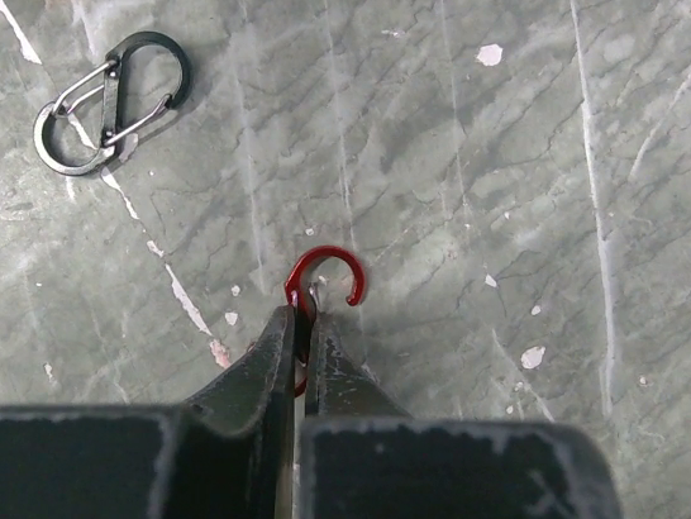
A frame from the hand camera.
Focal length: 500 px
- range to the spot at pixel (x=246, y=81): 14.6cm
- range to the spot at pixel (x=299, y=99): 14.7cm
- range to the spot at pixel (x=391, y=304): 15.5cm
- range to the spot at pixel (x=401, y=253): 15.4cm
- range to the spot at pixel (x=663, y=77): 15.4cm
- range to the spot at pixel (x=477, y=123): 15.2cm
